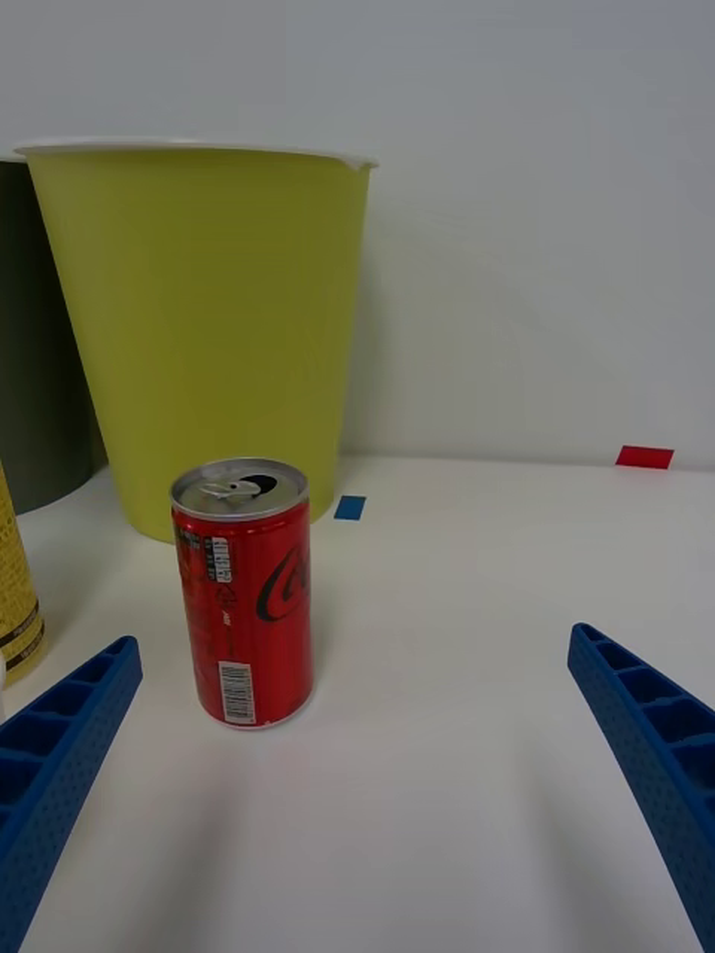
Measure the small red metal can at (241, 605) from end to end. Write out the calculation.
Actual size ≈ 11.0 cm
Endpoints: (239, 459), (243, 727)
Size in the image = √((243 − 239)² + (727 − 459)²) = 268 px
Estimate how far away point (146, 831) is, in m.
0.204
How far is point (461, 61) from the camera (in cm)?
39.2
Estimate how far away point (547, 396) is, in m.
0.490
